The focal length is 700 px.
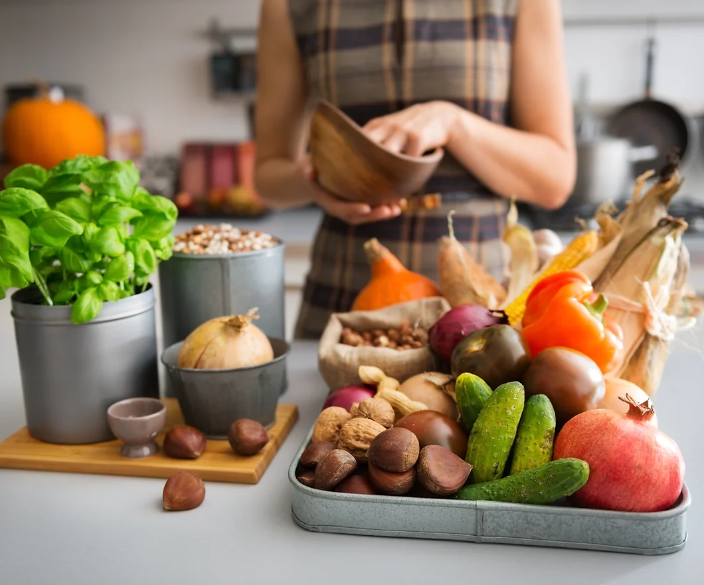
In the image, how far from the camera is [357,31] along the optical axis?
3.92ft

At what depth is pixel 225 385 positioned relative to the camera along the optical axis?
0.66 meters

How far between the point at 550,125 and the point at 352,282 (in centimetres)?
43

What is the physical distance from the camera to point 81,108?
2547 millimetres

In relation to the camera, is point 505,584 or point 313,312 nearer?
point 505,584

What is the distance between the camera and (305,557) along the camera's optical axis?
1.62 ft

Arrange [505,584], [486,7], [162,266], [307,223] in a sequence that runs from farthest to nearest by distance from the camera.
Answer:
[307,223]
[486,7]
[162,266]
[505,584]

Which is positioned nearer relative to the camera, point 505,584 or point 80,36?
point 505,584

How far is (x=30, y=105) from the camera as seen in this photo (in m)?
2.49

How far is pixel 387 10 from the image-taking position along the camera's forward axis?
1.18m

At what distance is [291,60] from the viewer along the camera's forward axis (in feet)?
4.24

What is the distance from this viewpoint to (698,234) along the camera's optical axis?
1979mm

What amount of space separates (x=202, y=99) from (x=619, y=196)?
159 centimetres

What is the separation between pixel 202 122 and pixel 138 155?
29 centimetres

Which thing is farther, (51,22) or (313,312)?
(51,22)

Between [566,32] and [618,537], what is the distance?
237 cm

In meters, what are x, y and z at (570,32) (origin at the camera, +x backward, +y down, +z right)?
(-2.48, -0.93, 0.78)

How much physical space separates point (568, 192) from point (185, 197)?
1669 millimetres

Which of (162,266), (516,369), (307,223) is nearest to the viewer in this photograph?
(516,369)

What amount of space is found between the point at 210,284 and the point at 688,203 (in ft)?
6.40

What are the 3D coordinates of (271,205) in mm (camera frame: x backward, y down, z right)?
(-1376, -173, -160)

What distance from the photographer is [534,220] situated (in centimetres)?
221

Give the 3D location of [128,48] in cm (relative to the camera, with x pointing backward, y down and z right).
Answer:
(-272, -95, -87)
